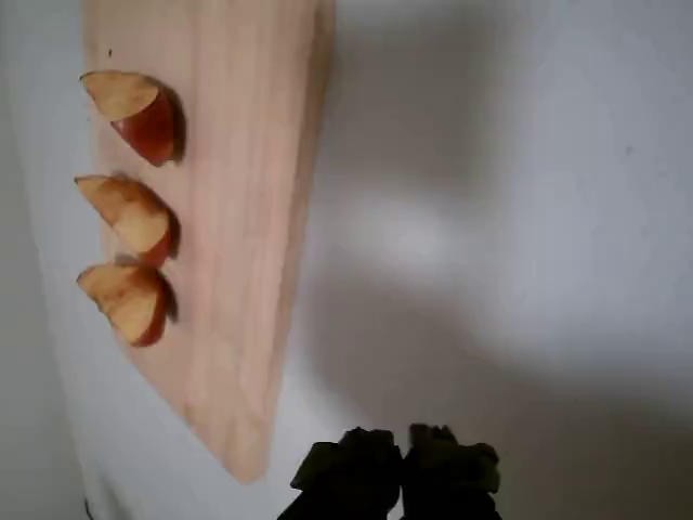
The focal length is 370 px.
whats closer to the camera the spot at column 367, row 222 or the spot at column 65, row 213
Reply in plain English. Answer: Of the spot at column 367, row 222 and the spot at column 65, row 213, the camera is closer to the spot at column 367, row 222.
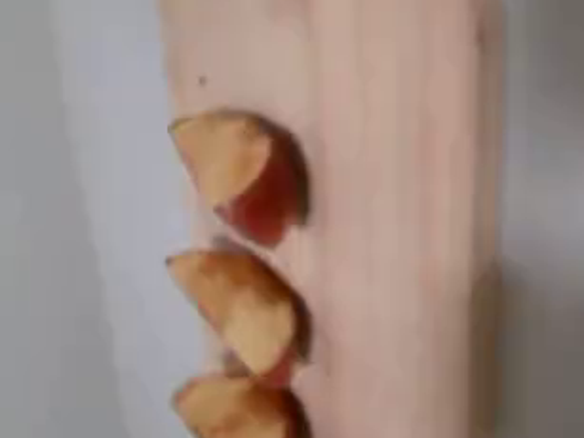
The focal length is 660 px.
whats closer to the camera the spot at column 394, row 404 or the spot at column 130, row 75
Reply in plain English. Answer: Of the spot at column 394, row 404 and the spot at column 130, row 75, the camera is closer to the spot at column 394, row 404.
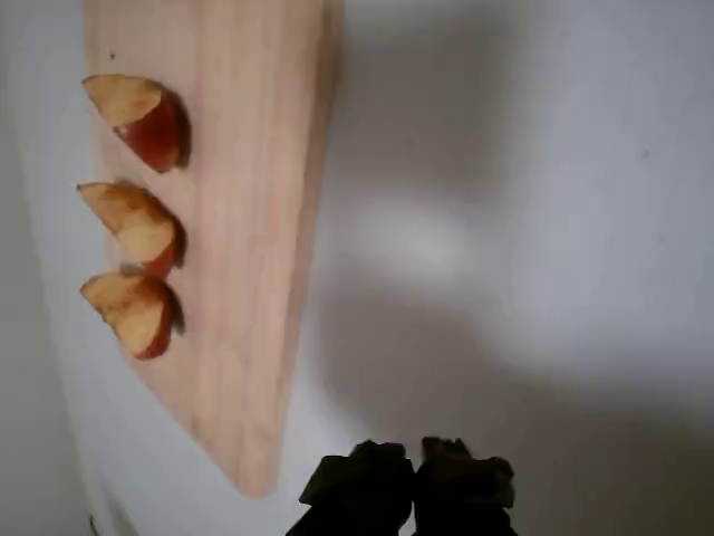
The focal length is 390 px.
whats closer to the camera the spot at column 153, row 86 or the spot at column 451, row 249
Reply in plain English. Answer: Of the spot at column 153, row 86 and the spot at column 451, row 249, the camera is closer to the spot at column 451, row 249.
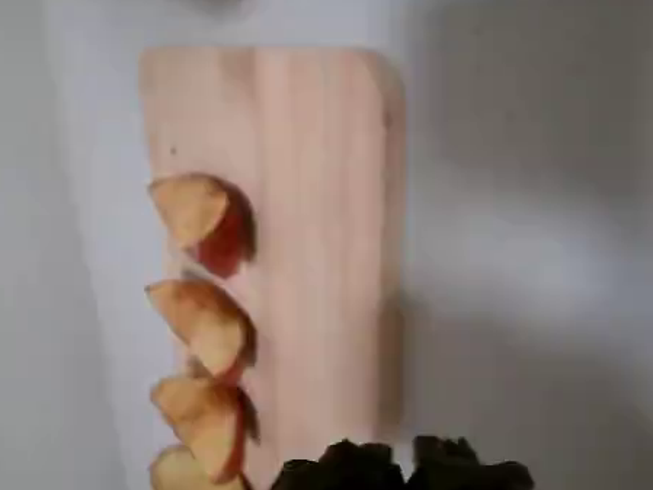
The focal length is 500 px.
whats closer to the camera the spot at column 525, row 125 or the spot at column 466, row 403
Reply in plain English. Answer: Of the spot at column 525, row 125 and the spot at column 466, row 403, the camera is closer to the spot at column 525, row 125.
